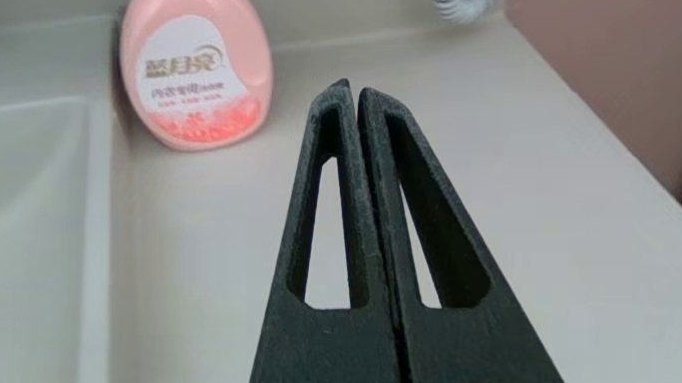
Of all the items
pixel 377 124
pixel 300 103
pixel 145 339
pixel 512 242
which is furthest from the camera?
pixel 300 103

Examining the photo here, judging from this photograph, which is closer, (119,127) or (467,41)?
(119,127)

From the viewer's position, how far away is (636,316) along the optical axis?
1.299ft

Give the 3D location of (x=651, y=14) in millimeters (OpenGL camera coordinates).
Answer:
(335, 192, -696)

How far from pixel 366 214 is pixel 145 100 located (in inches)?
15.17

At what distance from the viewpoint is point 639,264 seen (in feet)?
1.381

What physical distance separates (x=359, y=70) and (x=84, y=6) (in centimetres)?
23.8

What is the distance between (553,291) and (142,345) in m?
0.248

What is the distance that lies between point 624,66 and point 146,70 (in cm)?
55.8

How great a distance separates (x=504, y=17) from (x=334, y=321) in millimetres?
593

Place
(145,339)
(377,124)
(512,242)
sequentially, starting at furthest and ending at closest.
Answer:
1. (512,242)
2. (145,339)
3. (377,124)

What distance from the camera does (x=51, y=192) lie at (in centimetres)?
46.2

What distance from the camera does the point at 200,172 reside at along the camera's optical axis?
1.545 feet

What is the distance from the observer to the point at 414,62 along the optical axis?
1.856 feet

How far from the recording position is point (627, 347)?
1.256 feet

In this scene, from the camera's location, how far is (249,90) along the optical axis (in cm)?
46.4

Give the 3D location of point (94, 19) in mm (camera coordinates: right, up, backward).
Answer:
(-207, 144, -521)

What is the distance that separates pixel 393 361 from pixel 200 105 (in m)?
0.406

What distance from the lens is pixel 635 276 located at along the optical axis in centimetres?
41.5

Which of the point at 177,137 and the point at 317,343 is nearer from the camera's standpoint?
the point at 317,343

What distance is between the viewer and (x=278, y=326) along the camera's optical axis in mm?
78

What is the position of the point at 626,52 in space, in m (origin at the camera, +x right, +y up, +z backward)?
(0.321, 0.157, -0.728)

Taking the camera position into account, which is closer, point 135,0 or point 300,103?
point 135,0
